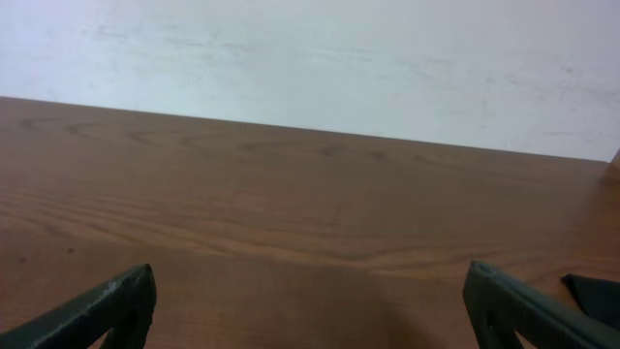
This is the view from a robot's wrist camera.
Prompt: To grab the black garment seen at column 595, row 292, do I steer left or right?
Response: right

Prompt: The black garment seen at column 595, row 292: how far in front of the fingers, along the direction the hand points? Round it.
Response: 16 centimetres

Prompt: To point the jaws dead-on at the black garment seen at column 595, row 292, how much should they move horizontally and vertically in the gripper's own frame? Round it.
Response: right: 29 centimetres, then down: 17 centimetres

